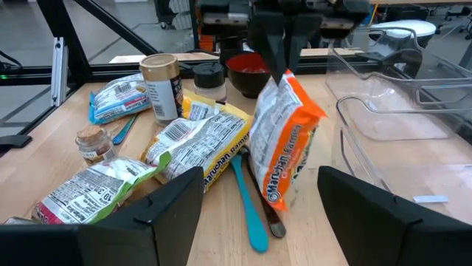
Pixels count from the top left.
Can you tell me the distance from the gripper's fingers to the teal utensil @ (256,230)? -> 16.6 cm
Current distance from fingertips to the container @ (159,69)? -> 30.0 cm
